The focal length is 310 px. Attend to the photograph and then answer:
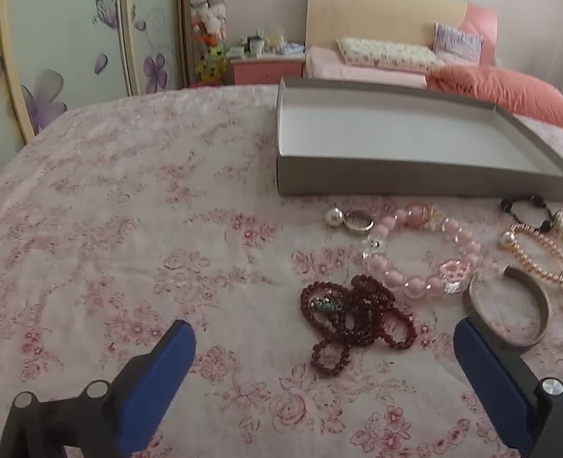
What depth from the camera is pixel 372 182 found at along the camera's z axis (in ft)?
0.753

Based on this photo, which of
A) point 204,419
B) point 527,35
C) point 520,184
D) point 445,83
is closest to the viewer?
point 204,419

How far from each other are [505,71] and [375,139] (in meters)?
1.374

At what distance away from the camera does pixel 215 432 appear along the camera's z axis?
119mm

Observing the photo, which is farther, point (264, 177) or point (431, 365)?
point (264, 177)

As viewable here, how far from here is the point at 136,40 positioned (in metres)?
1.265

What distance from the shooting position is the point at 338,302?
6.60 inches

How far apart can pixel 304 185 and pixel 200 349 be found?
5.50 inches

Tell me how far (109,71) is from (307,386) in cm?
150.4

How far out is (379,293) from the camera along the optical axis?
0.169 meters

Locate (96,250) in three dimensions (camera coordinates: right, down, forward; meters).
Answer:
(-0.140, 0.015, 0.204)

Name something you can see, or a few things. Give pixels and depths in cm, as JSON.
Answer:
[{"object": "pearl", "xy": [351, 220], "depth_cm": 21.8}, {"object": "empty grey tray", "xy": [424, 180], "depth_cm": 22.6}, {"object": "grey cuff", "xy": [513, 306], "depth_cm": 15.6}]

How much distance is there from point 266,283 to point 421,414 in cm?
11.2

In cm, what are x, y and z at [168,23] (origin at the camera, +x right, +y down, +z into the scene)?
(-78.8, -132.3, 162.0)

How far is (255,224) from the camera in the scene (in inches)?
8.60

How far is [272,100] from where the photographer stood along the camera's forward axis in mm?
401

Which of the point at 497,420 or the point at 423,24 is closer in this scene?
the point at 497,420

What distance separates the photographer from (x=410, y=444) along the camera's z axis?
4.27 inches
